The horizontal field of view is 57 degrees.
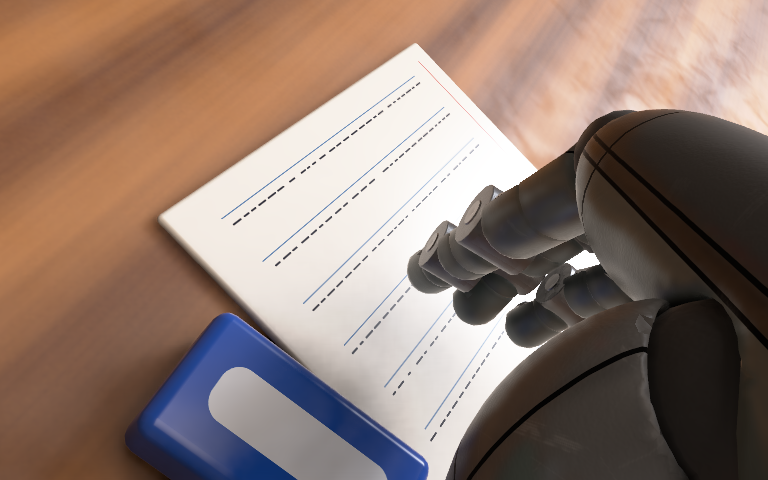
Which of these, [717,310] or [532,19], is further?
[532,19]

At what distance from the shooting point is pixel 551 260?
21.8cm

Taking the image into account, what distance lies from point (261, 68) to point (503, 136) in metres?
0.130

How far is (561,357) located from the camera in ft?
0.303

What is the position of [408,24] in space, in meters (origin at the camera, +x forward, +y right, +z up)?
(0.370, 0.013, 0.114)

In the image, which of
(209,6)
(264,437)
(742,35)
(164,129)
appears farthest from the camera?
(742,35)

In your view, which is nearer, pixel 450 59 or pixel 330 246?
pixel 330 246

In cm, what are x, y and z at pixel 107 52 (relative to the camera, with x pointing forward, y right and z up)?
(26.4, -10.4, 7.1)

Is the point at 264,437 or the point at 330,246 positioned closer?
the point at 264,437

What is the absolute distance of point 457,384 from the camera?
27.0 cm

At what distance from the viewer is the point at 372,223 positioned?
0.287 meters

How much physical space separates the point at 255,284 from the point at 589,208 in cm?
14.9

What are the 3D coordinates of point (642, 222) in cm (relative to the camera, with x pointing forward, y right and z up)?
(10.5, 3.9, 0.3)

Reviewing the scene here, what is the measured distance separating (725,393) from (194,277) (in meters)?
0.191

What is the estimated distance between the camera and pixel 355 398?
245 mm

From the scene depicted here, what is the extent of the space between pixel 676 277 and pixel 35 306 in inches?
7.25

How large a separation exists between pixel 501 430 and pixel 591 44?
41.8 centimetres

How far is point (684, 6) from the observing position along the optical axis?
57.6cm

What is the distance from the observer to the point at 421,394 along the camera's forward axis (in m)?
0.259

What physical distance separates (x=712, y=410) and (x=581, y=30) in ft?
1.406

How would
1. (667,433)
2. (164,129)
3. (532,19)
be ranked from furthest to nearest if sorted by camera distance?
(532,19), (164,129), (667,433)

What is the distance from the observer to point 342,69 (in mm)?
327

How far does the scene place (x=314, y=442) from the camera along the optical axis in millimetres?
207
